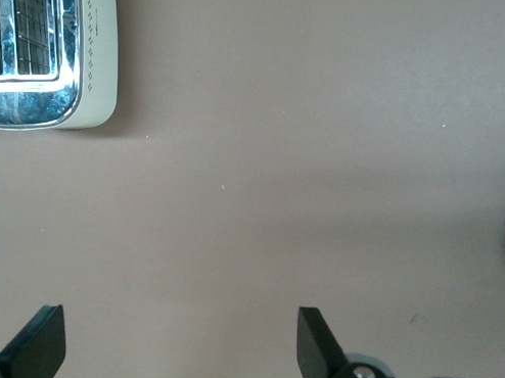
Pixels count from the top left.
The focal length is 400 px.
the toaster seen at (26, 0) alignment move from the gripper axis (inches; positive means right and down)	-7.6, -9.5
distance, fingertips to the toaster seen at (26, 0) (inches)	17.0
